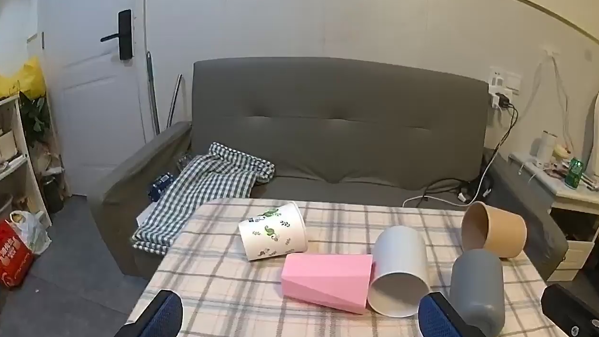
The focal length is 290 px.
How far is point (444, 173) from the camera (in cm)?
101.7
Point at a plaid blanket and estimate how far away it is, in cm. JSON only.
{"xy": [226, 172], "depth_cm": 98.2}
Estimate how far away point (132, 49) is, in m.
1.07
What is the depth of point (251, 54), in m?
1.05
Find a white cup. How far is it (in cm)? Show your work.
Position in the image: (276, 232)
Opposite edges: (243, 243), (304, 224)
Size in the image = √((304 − 243)² + (243 − 224)²) = 64 px
Real size ≈ 8.2 cm
Depth = focal length × real size ÷ size in the image = 290 × 8.2 ÷ 64 = 37.2 cm
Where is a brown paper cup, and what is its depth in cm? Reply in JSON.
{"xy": [501, 230], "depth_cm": 35.7}
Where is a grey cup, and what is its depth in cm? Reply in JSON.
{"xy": [475, 296], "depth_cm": 25.8}
